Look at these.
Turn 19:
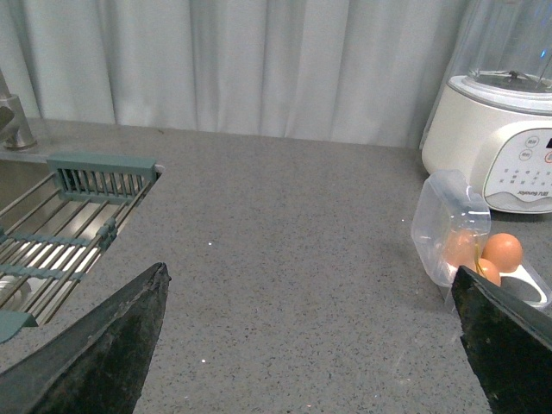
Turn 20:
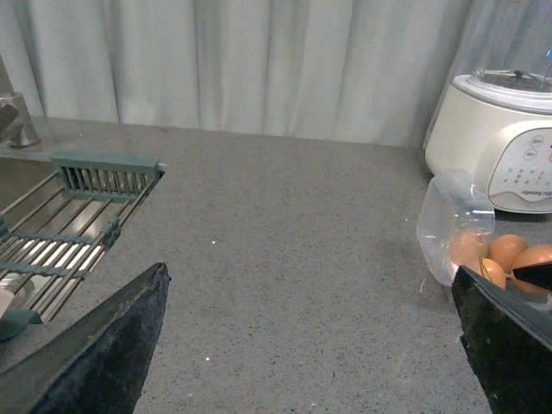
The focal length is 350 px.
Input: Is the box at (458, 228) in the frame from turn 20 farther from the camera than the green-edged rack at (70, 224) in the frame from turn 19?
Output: No.
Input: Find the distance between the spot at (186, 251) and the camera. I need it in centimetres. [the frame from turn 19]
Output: Approximately 42.3cm.
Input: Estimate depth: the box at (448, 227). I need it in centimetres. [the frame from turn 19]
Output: Approximately 33.7cm.
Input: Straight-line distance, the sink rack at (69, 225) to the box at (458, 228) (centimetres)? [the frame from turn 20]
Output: Approximately 58.0cm.
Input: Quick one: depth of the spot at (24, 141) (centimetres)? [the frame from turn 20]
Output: Approximately 65.3cm.
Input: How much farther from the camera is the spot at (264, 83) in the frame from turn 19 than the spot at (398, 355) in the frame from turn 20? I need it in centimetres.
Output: 38.0cm.
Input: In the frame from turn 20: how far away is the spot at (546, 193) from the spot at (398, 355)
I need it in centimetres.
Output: Approximately 36.5cm.
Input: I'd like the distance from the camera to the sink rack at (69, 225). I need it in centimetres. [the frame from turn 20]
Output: Approximately 57.8cm.
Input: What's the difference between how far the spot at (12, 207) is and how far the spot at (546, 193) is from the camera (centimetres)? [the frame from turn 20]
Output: Approximately 8.6cm.
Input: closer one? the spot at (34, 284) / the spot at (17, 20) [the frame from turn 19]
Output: The spot at (34, 284).
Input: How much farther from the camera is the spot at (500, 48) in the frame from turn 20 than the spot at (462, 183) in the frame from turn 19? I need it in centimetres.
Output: 18.8cm.
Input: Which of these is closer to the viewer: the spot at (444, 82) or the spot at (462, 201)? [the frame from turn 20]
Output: The spot at (462, 201).
